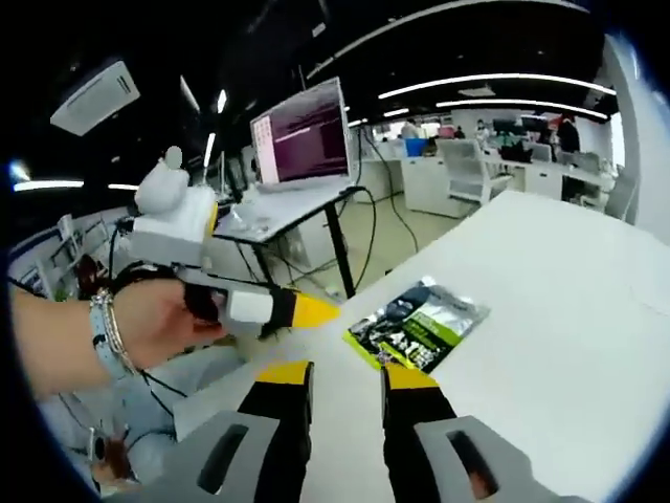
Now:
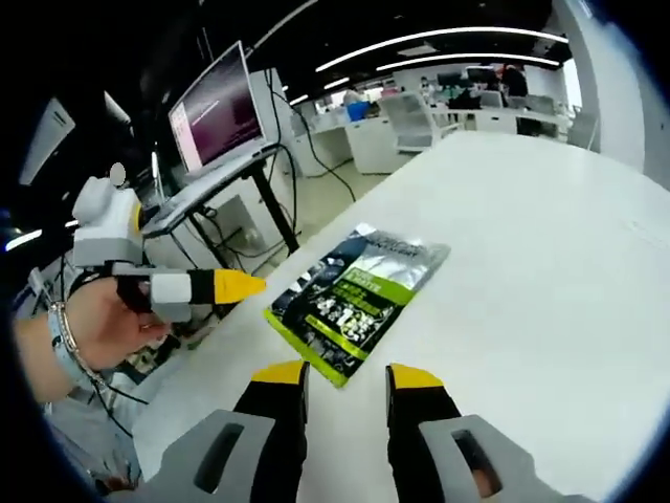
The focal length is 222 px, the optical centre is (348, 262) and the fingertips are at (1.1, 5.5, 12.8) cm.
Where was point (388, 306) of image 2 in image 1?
[442, 345]
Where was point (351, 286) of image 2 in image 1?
[417, 325]
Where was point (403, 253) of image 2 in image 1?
[456, 307]
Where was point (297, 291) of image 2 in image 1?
[373, 322]
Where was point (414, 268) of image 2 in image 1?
[463, 320]
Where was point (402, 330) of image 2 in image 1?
[450, 363]
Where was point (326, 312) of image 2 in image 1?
[397, 342]
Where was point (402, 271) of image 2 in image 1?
[454, 321]
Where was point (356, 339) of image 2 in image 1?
[419, 364]
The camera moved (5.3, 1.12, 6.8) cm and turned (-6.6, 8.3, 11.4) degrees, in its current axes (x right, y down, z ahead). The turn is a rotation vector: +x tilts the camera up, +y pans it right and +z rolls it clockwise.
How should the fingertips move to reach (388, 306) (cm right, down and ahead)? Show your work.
Same point in image 1: (442, 345)
Lens distortion: too large to triangulate
Depth by eye ≈ 16.9 cm
Right of the camera = (x - centre x) * depth / focal length = (388 - 348) * 16.9 / 222 = 3.0 cm
Down from the camera = (y - centre y) * depth / focal length = (306 - 262) * 16.9 / 222 = 3.3 cm
From the fingertips = (right, down, depth) - fingertips = (3.0, 3.3, 16.9) - (1.1, 5.5, 12.8) = (1.9, -2.2, 4.1) cm
Is that point where the fingertips would close? no
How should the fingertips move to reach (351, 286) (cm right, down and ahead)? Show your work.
Same point in image 1: (417, 325)
Lens distortion: too large to triangulate
Depth by eye ≈ 19.8 cm
Right of the camera = (x - centre x) * depth / focal length = (351 - 348) * 19.8 / 222 = 0.3 cm
Down from the camera = (y - centre y) * depth / focal length = (286 - 262) * 19.8 / 222 = 2.1 cm
From the fingertips = (right, down, depth) - fingertips = (0.3, 2.1, 19.8) - (1.1, 5.5, 12.8) = (-0.8, -3.4, 7.0) cm
Is that point where the fingertips would close? no
